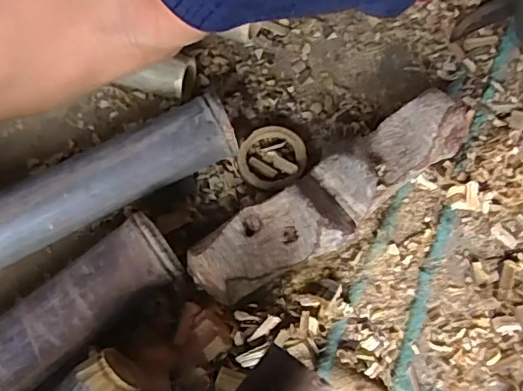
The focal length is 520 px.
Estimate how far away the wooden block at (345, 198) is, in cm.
56.7
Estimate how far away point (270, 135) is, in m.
0.593
